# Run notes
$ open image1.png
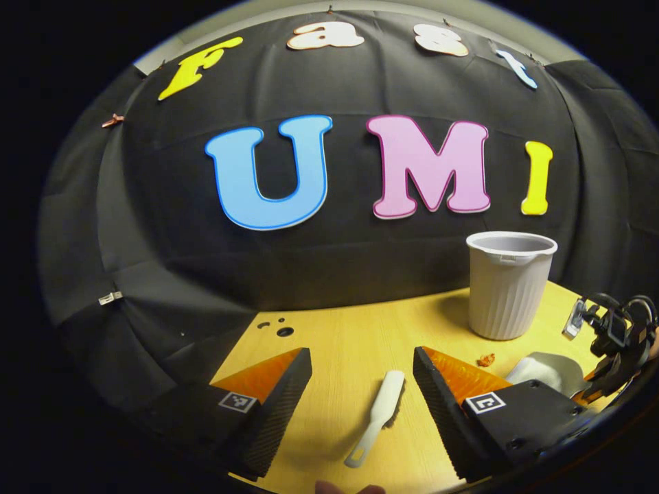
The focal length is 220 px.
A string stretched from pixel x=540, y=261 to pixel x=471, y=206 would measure 26.3 cm.
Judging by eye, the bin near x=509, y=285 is 30.4 cm from the camera.
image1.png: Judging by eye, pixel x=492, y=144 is 41.0 cm from the camera.
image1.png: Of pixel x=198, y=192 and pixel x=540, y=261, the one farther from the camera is pixel x=198, y=192.
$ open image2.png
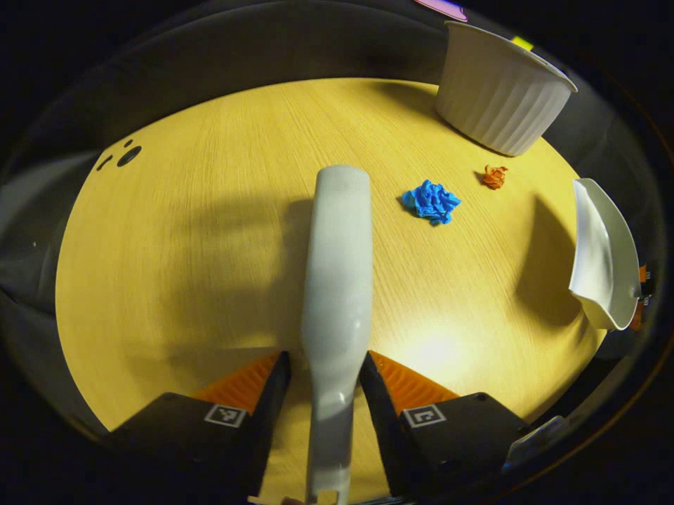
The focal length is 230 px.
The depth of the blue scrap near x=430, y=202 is 17.7 cm.
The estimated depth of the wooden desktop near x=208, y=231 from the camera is 16.2 cm.
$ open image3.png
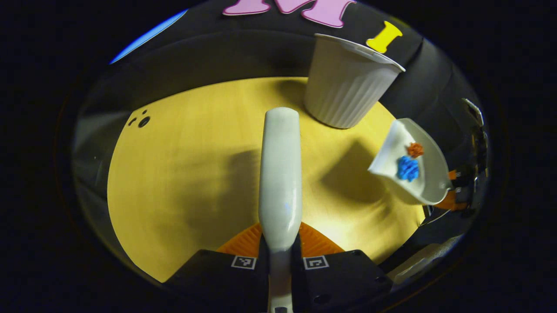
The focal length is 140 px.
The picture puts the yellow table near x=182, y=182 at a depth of 18.6 cm.
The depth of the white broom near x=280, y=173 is 10.3 cm.
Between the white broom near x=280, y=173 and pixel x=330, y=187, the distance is 14.2 cm.
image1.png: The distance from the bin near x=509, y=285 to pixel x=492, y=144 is 43.3 cm.
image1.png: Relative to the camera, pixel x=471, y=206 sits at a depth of 47.0 cm.
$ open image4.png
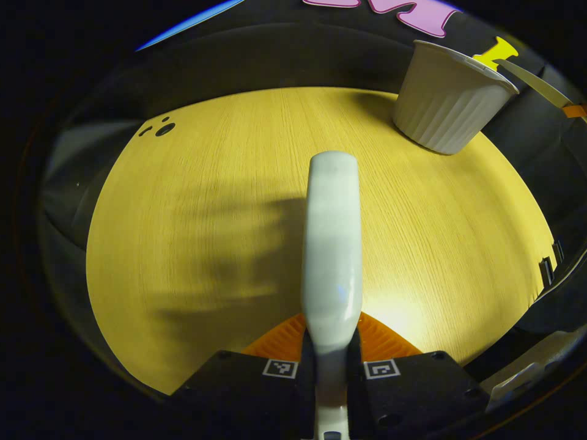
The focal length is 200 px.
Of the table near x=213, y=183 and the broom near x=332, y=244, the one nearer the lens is the broom.
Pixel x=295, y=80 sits 30.2 cm from the camera.
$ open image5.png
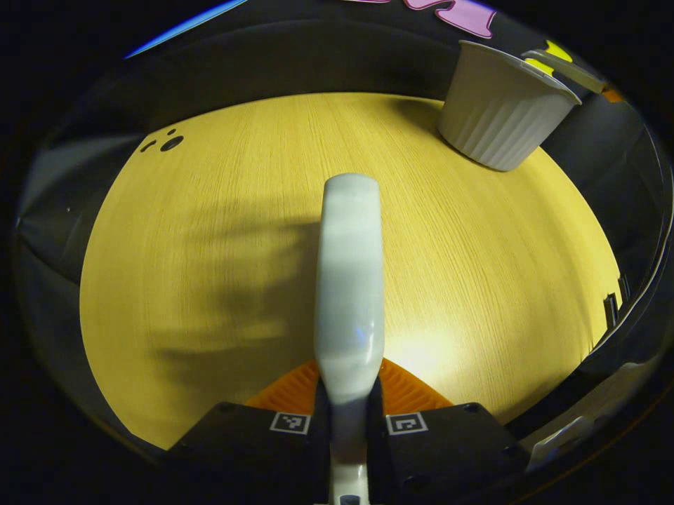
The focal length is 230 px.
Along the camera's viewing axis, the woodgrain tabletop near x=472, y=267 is 20.3 cm out.
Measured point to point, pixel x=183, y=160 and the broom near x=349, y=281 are 33.2 cm apart.
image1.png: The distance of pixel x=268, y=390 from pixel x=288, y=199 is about 43.4 cm.
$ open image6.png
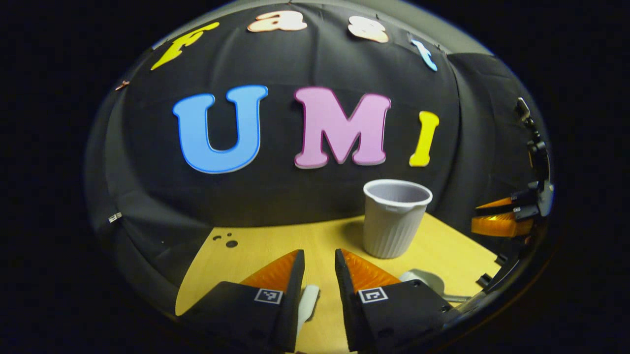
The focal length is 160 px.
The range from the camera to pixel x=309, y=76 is 30.7 cm.
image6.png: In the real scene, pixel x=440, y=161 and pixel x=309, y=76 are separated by 57.4 cm, point to point.
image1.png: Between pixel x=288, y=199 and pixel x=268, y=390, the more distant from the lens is pixel x=288, y=199.
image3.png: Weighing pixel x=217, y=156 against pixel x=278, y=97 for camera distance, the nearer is pixel x=217, y=156.
